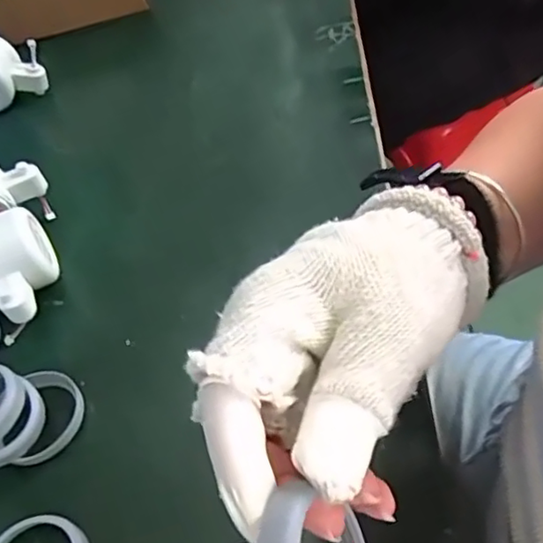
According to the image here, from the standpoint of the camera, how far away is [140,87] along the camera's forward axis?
63.9 centimetres

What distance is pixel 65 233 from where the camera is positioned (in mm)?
496

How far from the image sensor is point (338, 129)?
1.665ft

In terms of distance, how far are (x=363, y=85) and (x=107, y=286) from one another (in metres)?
0.278

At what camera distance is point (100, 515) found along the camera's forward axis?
1.152 feet

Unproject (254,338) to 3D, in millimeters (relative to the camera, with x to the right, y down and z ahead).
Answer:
(-5, 22, 194)

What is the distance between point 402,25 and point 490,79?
0.515ft

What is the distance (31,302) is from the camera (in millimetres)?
416

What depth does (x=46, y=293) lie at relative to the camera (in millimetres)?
452

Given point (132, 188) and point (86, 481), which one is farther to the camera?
point (132, 188)

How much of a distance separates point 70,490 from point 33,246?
179mm

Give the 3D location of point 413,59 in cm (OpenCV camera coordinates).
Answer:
(19.5, -28.8, 83.0)

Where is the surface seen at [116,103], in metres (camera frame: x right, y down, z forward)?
(-0.153, -0.166, 0.620)

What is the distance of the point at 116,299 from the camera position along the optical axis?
1.545 ft

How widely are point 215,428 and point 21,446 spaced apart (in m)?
0.231

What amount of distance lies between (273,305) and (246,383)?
0.096 ft

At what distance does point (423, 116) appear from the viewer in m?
0.878

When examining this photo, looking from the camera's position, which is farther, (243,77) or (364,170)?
(243,77)

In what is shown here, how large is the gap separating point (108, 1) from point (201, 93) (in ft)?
0.574

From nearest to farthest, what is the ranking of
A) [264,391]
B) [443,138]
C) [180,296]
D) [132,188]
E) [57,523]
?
1. [264,391]
2. [57,523]
3. [180,296]
4. [132,188]
5. [443,138]

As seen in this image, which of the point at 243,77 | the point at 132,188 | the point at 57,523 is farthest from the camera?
the point at 243,77

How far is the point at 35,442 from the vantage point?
369mm

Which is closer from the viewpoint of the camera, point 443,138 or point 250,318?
point 250,318
